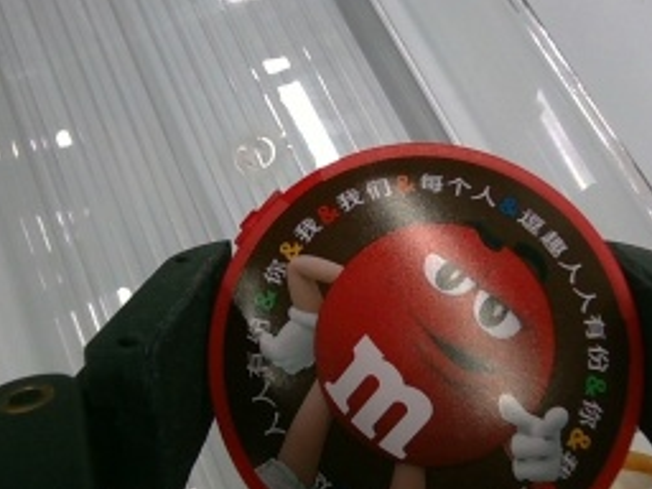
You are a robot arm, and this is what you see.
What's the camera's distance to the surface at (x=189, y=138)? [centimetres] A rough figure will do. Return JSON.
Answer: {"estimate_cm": 22}
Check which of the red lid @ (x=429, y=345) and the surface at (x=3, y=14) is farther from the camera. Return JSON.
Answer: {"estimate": "surface at (x=3, y=14)"}
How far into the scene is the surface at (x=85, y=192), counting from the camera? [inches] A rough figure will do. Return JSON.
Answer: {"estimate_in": 8}
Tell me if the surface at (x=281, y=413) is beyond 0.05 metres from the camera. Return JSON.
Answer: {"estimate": true}
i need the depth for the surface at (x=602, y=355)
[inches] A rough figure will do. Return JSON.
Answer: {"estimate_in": 3}
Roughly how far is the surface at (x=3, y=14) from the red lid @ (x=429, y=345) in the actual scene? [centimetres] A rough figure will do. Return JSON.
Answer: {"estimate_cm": 24}
